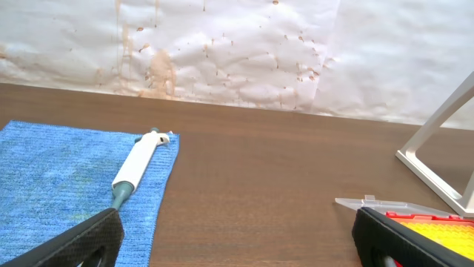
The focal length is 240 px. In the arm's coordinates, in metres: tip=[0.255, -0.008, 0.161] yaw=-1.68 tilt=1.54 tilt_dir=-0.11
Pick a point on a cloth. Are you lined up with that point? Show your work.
Cloth: at (61, 160)
Spot straight below the gripper: below the image
Gap right in the image: about -0.249 m
Gap up in the image: about 0.211 m
Image right, in the arm's axes = (cos(yaw), sin(yaw)) = (cos(-1.68), sin(-1.68)) = (-0.109, -0.994)
Image up, in the arm's axes = (-sin(yaw), cos(yaw)) = (0.994, -0.109)
Move = gap right * image right + gap up * image up = -0.249 * (-0.109, -0.994) + 0.211 * (0.994, -0.109) = (0.237, 0.225) m
Goal = tip + move = (0.255, -0.008) + (0.237, 0.225) = (0.492, 0.217) m
Distance to move = sqrt(0.237^2 + 0.225^2) = 0.327 m
Lined up (within 0.02 m)? 0.327 >= 0.02, so no
